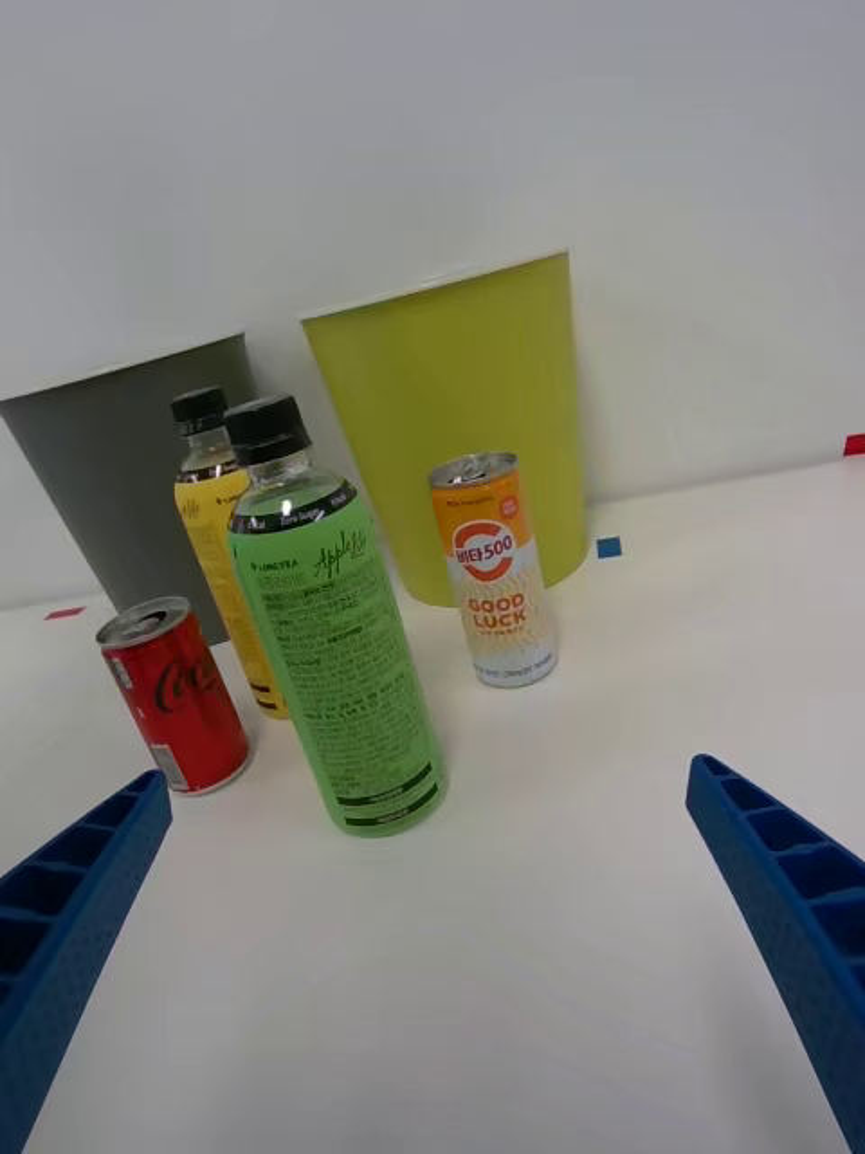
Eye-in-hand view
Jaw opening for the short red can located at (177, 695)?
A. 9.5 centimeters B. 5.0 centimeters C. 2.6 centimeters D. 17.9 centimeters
B
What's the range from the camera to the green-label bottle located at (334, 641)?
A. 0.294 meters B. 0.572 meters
A
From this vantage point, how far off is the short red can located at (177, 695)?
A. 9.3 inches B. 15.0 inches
B
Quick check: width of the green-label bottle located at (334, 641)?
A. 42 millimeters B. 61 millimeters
B
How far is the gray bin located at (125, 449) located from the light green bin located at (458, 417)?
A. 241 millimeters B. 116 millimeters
A
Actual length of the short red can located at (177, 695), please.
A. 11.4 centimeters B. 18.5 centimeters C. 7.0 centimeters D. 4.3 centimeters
A
